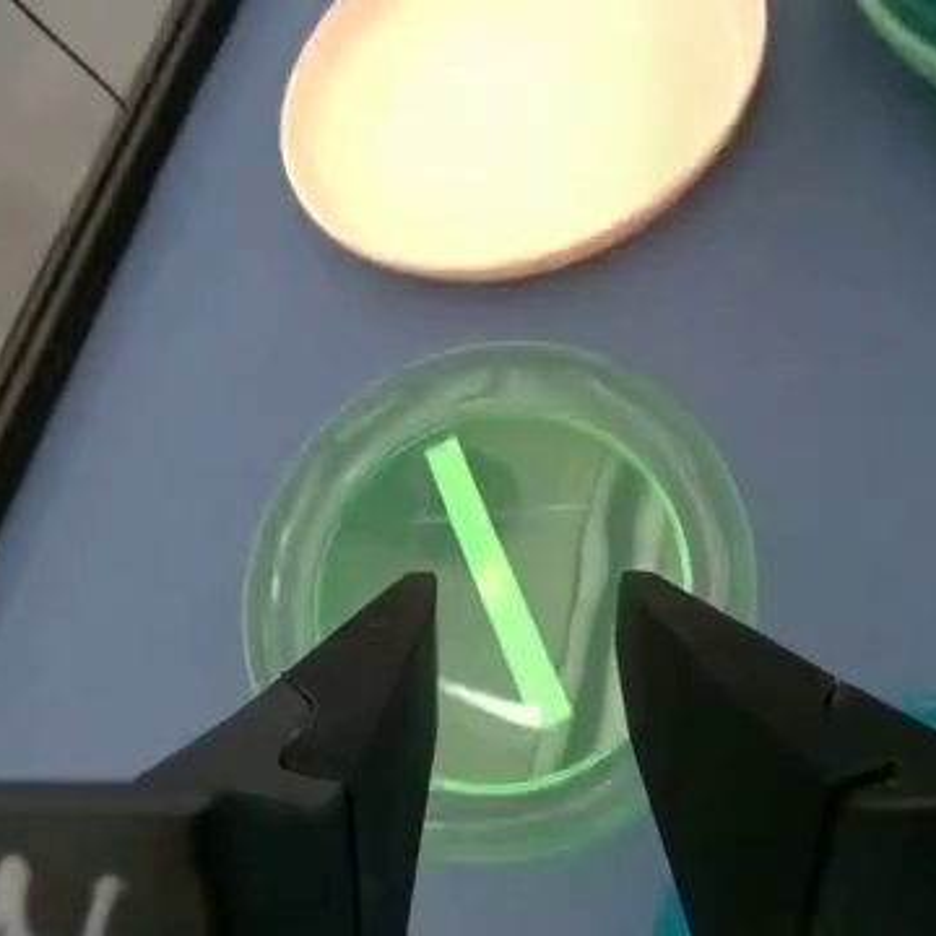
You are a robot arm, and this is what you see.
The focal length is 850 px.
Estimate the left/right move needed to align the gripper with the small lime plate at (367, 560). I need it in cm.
3.9 cm to the left
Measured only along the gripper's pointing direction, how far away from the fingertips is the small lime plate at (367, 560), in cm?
15.9 cm
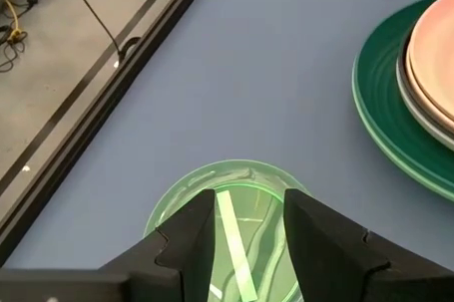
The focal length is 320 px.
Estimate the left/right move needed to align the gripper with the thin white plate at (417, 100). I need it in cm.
13.9 cm to the right
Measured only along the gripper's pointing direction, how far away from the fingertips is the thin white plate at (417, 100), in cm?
14.6 cm
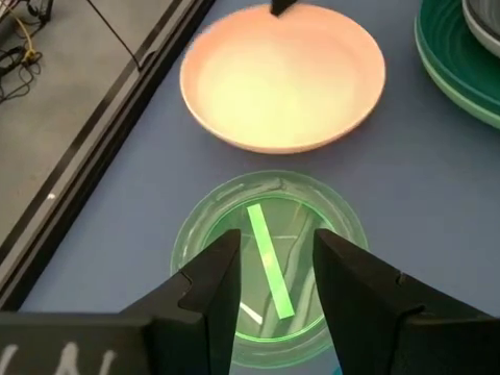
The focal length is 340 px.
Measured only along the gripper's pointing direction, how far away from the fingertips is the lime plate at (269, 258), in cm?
14.7 cm
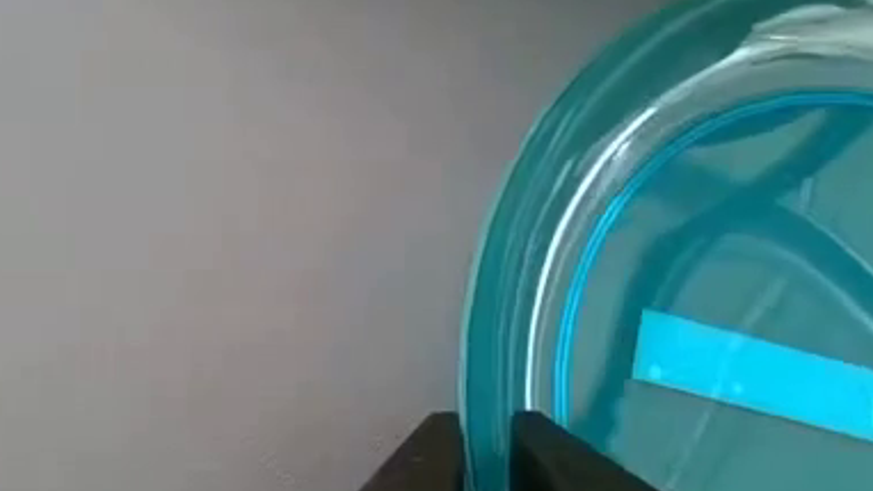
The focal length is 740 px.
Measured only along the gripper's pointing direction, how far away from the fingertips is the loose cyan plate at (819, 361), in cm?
2.2 cm
